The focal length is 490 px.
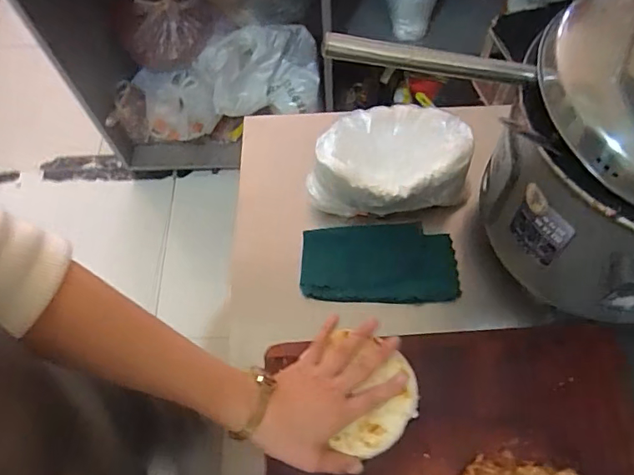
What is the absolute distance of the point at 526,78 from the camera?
1.339 ft

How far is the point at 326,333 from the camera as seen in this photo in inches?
20.22

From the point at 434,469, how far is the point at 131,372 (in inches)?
11.96

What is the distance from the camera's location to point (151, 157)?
157.4cm

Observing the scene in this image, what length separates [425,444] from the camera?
490 mm

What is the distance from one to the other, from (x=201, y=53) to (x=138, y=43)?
0.623 ft

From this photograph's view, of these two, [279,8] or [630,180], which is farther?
[279,8]

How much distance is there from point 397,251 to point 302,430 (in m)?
0.262

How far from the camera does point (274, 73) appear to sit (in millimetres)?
1251

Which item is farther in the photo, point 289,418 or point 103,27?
point 103,27

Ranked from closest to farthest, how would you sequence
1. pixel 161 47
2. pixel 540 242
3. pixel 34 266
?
1. pixel 34 266
2. pixel 540 242
3. pixel 161 47

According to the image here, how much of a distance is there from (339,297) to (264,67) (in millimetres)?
837

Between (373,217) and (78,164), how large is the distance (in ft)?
4.253

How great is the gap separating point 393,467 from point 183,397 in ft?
0.753

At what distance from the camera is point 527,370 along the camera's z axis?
545 mm

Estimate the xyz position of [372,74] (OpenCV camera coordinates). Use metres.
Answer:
(0.149, -0.438, 1.319)

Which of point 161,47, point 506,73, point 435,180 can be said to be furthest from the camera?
point 161,47

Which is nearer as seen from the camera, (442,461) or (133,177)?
(442,461)

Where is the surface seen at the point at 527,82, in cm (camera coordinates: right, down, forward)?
(17.7, -13.0, 41.3)

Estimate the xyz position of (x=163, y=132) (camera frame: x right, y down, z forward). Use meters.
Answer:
(-0.462, -0.318, 1.480)

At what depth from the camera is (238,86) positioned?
1296 mm

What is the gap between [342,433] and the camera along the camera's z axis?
466 mm

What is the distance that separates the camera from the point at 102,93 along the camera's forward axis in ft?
5.082
